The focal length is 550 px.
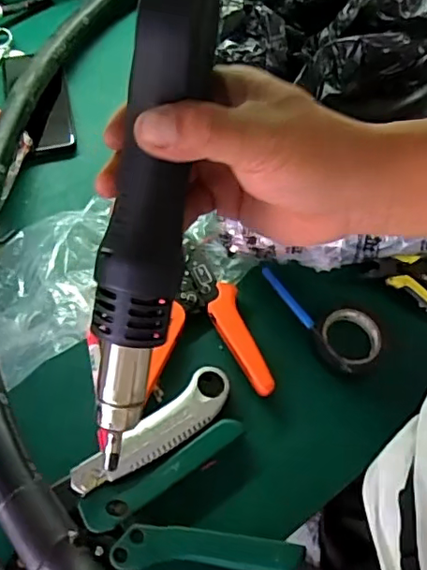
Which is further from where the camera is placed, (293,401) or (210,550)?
(293,401)

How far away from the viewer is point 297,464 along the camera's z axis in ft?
1.624

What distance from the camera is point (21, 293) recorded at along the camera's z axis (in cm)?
51.6

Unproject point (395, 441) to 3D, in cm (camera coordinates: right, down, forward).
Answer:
(14.3, 12.2, 46.1)

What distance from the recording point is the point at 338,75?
590 millimetres

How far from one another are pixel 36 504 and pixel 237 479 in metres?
0.195

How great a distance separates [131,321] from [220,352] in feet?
0.911

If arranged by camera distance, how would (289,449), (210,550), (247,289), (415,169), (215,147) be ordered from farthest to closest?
(247,289) > (289,449) > (210,550) > (415,169) > (215,147)

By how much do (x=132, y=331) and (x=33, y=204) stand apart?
380 millimetres

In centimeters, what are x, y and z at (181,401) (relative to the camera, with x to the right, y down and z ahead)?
(-2.8, 9.7, 47.8)

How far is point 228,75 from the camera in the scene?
26.4cm

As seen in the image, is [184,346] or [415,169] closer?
[415,169]

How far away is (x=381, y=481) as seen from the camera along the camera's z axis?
448 millimetres

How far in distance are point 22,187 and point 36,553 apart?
1.263ft

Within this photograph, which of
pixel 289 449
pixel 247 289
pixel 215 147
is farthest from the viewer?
pixel 247 289

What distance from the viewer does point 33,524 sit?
12.89 inches

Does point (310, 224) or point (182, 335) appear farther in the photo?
point (182, 335)

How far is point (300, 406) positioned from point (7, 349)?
26.0 cm

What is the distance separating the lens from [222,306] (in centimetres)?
52.4

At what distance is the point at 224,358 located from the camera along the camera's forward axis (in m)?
0.522

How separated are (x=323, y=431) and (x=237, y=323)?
0.119 metres

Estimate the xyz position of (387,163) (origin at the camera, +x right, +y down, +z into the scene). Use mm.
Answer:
(82, -58, 265)

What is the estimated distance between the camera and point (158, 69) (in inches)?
9.09
